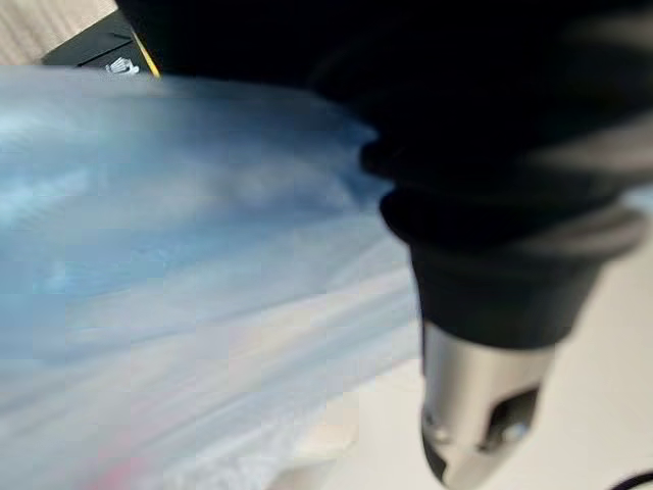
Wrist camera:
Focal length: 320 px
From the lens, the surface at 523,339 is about 0.071 meters away.
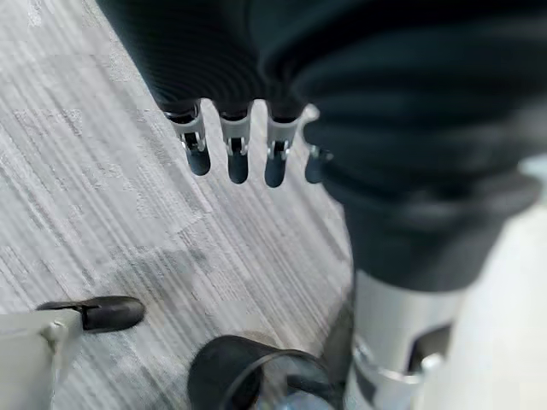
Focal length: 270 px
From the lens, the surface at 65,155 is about 0.532 meters away.
